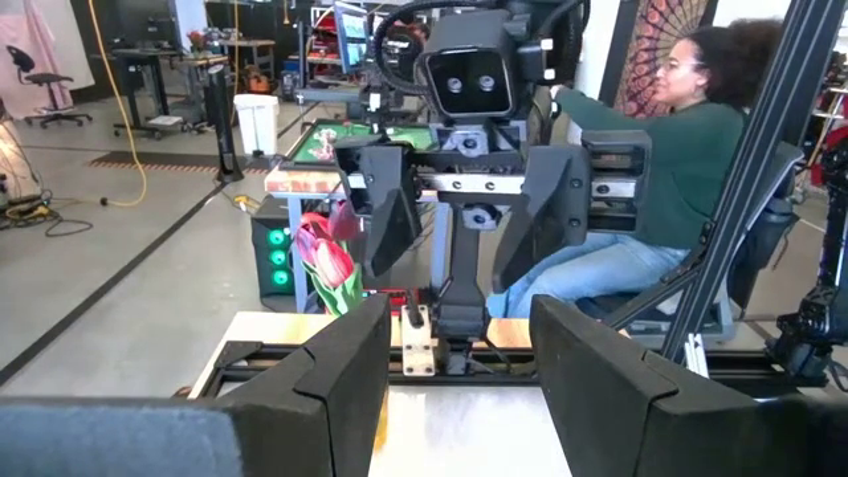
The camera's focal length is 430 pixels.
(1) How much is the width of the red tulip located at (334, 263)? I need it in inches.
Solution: 1.4
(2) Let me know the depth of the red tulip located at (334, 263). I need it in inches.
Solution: 15.8
